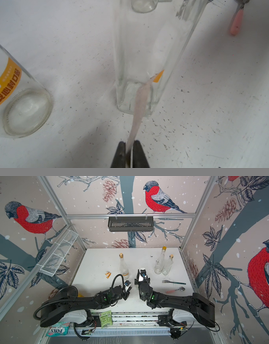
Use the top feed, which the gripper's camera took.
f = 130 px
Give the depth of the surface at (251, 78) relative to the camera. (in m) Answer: 0.236 m.
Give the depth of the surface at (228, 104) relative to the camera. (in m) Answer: 0.213 m.
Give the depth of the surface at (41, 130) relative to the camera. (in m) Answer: 0.190 m.
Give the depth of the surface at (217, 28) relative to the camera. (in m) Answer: 0.296 m.
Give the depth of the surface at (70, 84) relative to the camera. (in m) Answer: 0.226 m.
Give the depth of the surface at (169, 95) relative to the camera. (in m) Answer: 0.219 m.
